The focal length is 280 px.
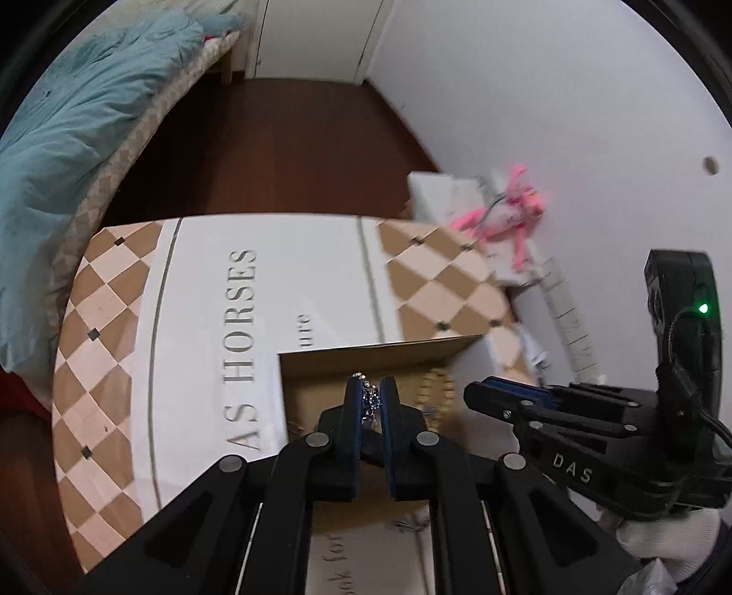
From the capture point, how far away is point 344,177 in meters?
1.09

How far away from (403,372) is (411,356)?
0.115 feet

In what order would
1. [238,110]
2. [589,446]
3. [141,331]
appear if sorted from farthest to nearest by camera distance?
[238,110], [141,331], [589,446]

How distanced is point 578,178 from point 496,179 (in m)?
0.31

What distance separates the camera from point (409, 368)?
26.9 cm

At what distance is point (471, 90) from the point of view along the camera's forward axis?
33.33 inches

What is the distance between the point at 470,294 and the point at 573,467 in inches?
11.40

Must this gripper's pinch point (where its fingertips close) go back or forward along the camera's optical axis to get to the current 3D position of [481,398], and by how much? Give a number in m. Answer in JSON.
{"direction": "forward", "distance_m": 0.029}

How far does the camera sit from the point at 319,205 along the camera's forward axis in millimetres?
976

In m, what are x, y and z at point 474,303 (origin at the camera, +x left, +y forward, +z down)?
(-0.136, 0.341, -0.010)

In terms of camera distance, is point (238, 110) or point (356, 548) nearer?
point (356, 548)

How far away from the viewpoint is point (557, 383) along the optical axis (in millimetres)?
732

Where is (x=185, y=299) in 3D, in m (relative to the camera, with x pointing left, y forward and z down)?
(0.181, 0.237, -0.011)

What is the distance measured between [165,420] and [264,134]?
1368 millimetres

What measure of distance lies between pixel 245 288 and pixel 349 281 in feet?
0.36

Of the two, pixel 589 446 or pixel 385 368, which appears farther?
pixel 385 368

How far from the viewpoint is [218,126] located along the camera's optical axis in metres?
1.07

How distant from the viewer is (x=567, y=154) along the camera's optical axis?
1.886ft

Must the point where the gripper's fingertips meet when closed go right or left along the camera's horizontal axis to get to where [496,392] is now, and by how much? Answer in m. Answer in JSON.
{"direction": "right", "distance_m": 0.079}

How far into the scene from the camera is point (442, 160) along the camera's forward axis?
1.15 m

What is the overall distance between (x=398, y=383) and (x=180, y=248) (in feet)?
0.91

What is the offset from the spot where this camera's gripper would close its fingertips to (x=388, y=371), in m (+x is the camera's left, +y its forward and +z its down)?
(-0.020, 0.133, 0.023)

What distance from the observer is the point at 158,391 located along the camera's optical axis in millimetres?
192

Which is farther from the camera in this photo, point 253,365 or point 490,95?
point 490,95

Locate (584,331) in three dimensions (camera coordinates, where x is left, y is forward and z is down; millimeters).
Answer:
(-627, 634, 59)

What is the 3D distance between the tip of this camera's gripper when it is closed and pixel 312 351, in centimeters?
6.4

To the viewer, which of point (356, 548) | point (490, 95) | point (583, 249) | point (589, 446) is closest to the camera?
point (589, 446)
